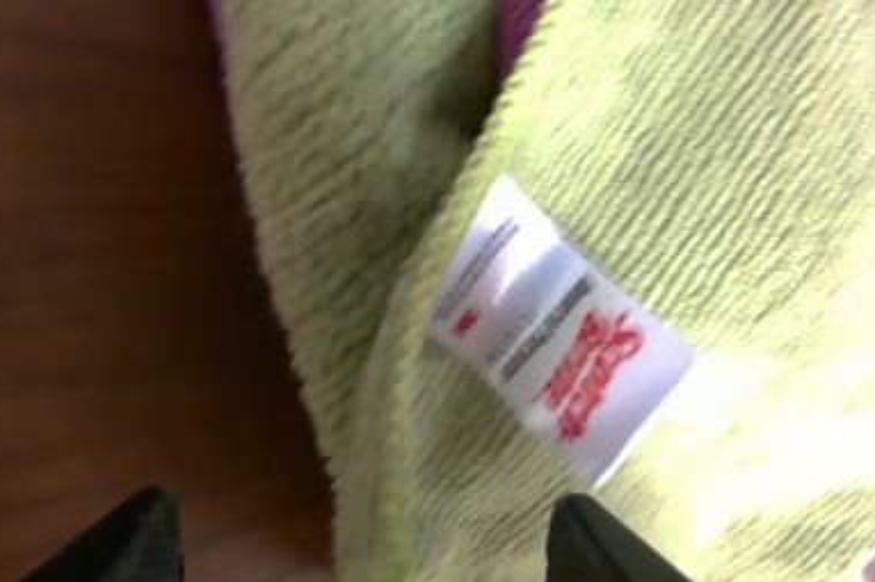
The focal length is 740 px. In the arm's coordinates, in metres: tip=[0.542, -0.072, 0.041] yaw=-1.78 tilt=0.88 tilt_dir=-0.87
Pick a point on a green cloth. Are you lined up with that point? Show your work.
Green cloth: pixel (812, 30)
Spot straight below the gripper: (358, 551)
Gap right in the picture: about 0.045 m
Gap up in the picture: about 0.070 m
Picture right, in the arm's axes = (cos(yaw), sin(yaw)) = (cos(-1.78), sin(-1.78)) = (-0.208, -0.978)
Picture up, in the arm's axes = (-sin(yaw), cos(yaw)) = (0.978, -0.208)
Move = gap right * picture right + gap up * picture up = 0.045 * (-0.208, -0.978) + 0.070 * (0.978, -0.208) = (0.059, -0.059) m
Goal = tip + move = (0.542, -0.072) + (0.059, -0.059) = (0.601, -0.131) m
Distance to move = sqrt(0.059^2 + (-0.059)^2) = 0.083 m
Lined up (within 0.02 m)? 0.083 >= 0.02, so no
